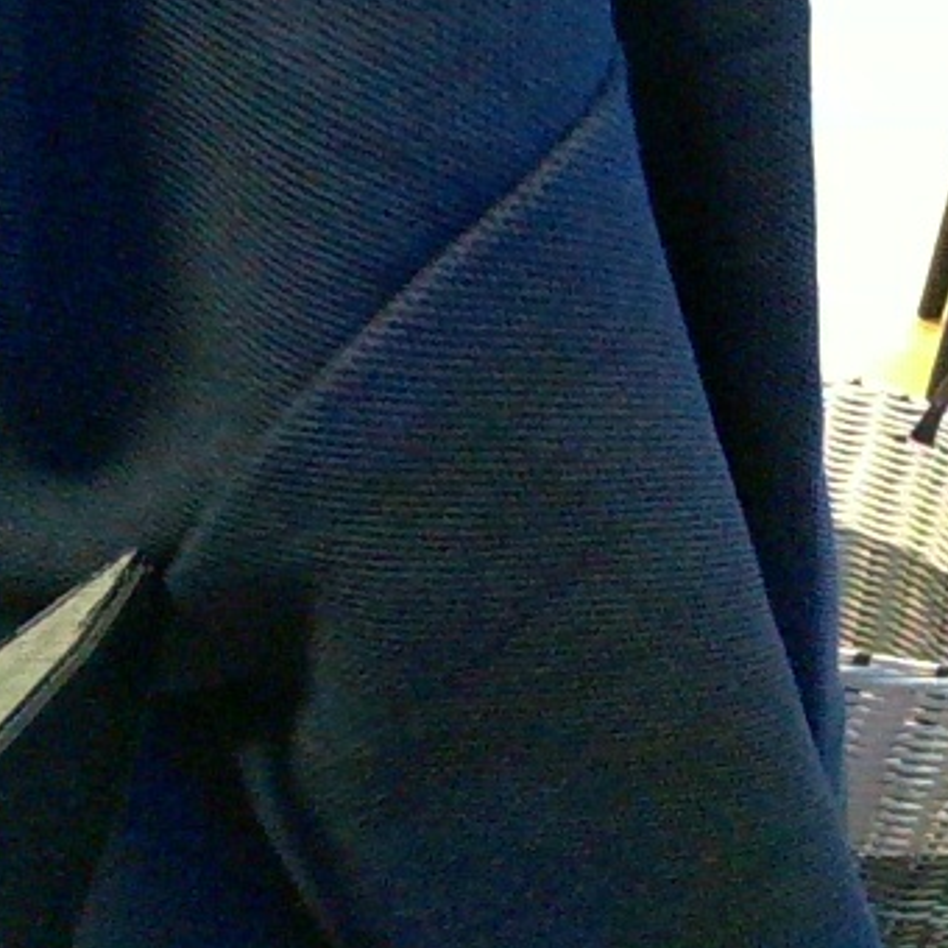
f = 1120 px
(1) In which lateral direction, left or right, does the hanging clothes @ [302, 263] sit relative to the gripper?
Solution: The hanging clothes @ [302, 263]? left.
